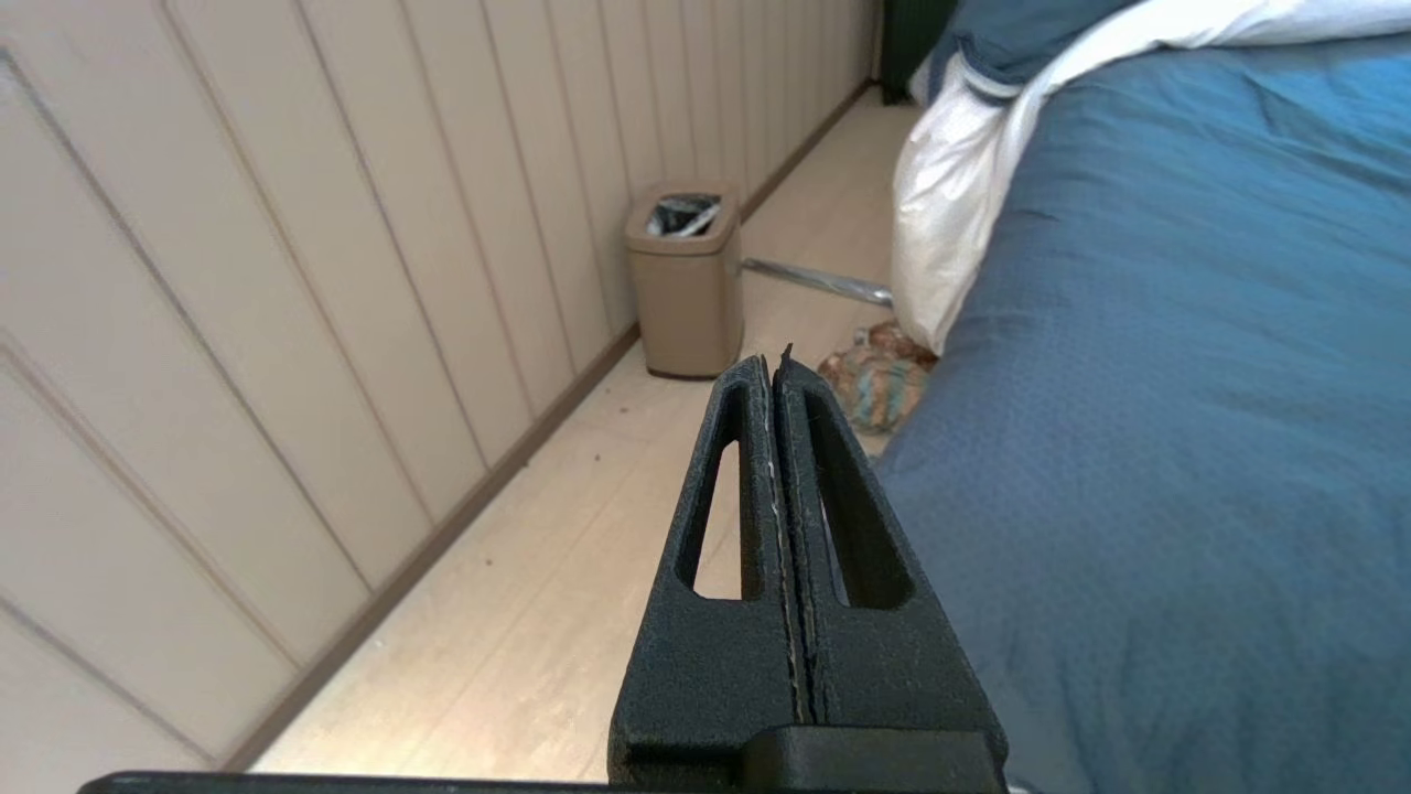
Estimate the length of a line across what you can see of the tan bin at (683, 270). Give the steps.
Real size ≈ 33.8 cm
Endpoints: (681, 181), (686, 378)
Size in pixels = sqrt((686 - 681)^2 + (378 - 181)^2) = 197 px
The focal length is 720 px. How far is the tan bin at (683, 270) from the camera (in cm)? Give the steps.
Depth = focal length * real size / size in pixels = 720 * 33.8 / 197 = 123.5 cm
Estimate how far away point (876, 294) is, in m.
1.391
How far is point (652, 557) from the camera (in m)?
1.017
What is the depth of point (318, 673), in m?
0.906
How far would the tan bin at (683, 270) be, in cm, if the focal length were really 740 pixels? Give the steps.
Depth = focal length * real size / size in pixels = 740 * 33.8 / 197 = 127.0 cm
